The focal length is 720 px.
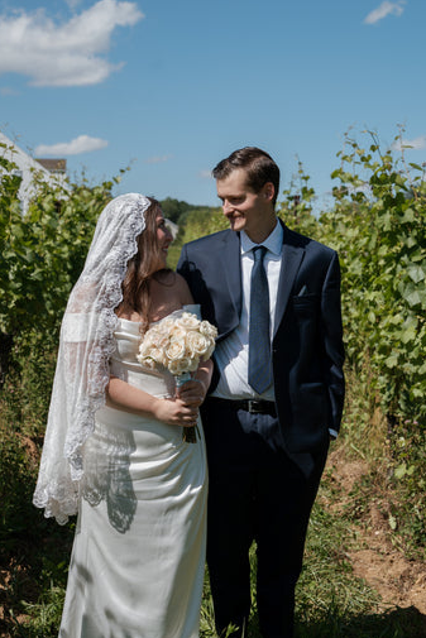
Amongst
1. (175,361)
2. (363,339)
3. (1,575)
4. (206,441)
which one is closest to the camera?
(175,361)

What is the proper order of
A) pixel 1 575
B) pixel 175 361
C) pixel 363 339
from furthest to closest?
pixel 363 339 > pixel 1 575 > pixel 175 361

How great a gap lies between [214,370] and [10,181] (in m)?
3.12

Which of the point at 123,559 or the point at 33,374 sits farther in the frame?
the point at 33,374

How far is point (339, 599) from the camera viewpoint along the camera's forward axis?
12.8 feet

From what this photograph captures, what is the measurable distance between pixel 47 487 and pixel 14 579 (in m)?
1.22

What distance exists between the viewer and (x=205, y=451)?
3021 millimetres

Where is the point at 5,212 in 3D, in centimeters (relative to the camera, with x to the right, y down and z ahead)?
(-152, -78, 522)

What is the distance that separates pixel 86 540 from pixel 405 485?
8.82 ft

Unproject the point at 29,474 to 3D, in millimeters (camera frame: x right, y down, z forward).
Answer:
(-1231, 1044, 4803)

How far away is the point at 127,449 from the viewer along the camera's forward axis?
2887mm

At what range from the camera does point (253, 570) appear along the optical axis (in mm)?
3970

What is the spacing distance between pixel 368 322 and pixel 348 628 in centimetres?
271

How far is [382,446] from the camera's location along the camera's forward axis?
5419 millimetres

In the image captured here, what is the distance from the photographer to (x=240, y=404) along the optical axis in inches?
119

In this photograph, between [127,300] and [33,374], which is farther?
[33,374]

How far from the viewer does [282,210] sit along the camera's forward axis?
33.2 ft

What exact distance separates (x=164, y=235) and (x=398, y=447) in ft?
9.00

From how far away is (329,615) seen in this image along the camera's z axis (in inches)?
143

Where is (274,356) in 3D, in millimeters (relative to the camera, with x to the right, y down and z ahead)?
(253, 155, 2945)

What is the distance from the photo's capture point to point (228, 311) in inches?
119

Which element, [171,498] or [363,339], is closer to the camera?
[171,498]

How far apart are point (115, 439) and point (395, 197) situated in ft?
8.87
